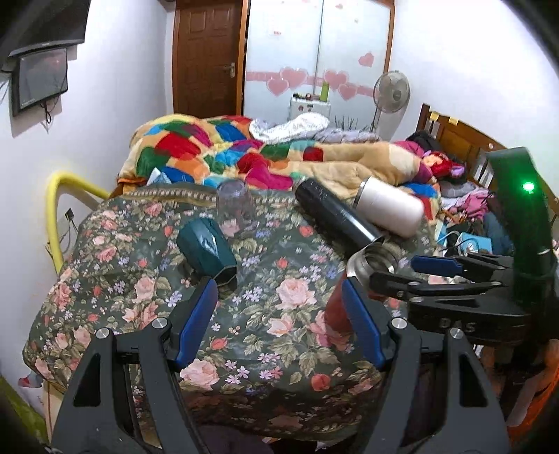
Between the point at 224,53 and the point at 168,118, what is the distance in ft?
6.196

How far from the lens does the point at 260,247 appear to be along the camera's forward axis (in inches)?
13.82

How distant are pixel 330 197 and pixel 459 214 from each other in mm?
943

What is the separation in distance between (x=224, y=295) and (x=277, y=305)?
7.5cm

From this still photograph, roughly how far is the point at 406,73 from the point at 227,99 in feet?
6.720

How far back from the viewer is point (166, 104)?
7.120 ft

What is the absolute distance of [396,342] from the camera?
0.214 ft

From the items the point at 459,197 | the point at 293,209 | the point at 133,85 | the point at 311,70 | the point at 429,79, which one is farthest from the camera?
the point at 311,70

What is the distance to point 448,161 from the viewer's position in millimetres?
864

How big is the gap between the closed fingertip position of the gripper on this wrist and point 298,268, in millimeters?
197

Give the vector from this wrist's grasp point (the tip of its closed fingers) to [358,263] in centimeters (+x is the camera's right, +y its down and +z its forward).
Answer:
(7.3, 0.1, 5.9)

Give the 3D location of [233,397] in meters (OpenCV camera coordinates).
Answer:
(-0.056, 0.208, 0.194)

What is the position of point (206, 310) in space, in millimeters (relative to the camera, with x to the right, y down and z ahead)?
(-37, 43, 97)

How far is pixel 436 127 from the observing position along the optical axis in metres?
1.160

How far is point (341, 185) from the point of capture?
71.1cm

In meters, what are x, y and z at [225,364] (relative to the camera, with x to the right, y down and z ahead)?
(-0.064, 0.163, 0.209)

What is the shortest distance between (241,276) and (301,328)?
11.6cm

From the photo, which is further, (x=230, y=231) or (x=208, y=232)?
(x=230, y=231)

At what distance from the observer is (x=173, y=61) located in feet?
5.910

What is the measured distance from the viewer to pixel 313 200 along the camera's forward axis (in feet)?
1.258

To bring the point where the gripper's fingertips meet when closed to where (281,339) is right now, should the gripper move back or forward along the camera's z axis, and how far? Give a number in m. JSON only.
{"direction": "forward", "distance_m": 0.109}

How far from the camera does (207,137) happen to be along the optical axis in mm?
835

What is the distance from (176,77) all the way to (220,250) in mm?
2783

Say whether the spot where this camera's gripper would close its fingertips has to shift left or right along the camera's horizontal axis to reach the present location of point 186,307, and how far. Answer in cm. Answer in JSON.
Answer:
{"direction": "left", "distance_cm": 4.2}

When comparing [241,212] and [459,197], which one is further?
[459,197]

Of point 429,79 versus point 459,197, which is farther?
point 429,79

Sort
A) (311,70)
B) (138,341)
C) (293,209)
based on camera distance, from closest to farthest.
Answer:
(138,341) < (293,209) < (311,70)
